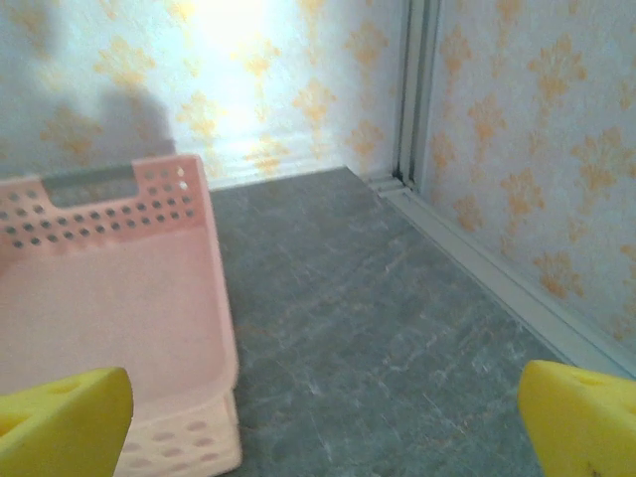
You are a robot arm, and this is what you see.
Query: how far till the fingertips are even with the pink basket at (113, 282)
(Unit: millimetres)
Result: around 224mm
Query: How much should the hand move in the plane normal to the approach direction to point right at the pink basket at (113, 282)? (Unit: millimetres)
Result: left by 187mm, then down by 117mm
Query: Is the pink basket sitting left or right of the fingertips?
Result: left
